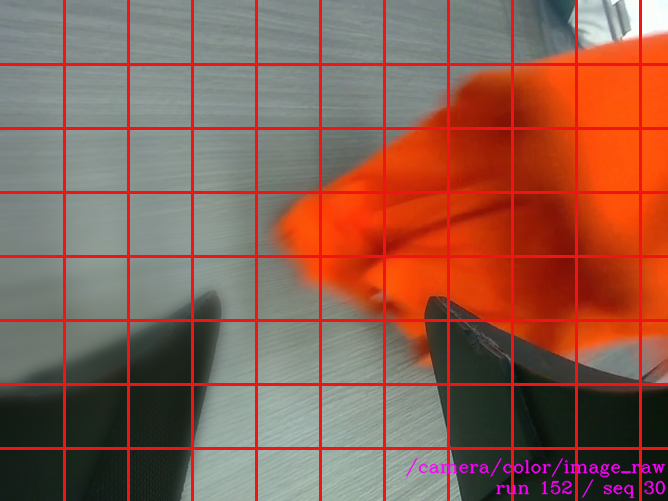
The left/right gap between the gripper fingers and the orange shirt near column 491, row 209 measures 83 mm to the right.
